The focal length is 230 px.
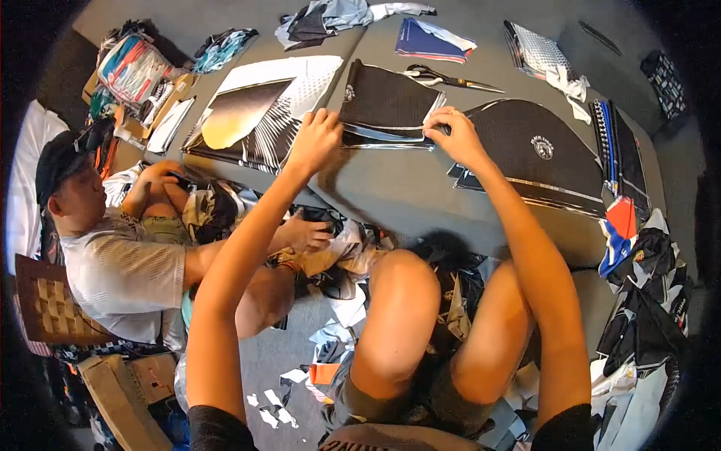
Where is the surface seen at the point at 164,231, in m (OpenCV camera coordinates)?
(-0.678, 0.004, 0.582)

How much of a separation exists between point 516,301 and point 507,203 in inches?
5.36

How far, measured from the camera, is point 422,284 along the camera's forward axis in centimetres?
28.4

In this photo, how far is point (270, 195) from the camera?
320mm

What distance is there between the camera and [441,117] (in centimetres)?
34.2

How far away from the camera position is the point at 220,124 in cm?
56.8

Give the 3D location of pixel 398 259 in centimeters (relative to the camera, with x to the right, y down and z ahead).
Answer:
(5.0, 3.9, 30.4)

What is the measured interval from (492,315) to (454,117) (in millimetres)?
313

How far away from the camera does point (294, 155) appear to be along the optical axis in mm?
352

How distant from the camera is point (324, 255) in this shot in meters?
0.721

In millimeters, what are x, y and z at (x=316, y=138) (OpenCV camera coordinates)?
(-72, -148, 348)

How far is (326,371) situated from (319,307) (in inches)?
9.28

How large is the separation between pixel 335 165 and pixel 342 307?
497 mm

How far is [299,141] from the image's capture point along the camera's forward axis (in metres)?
0.352

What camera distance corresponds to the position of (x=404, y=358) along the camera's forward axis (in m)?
0.282

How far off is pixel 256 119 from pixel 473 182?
1.784 ft

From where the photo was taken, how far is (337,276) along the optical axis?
76.8 cm

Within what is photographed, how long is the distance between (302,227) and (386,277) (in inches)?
16.27
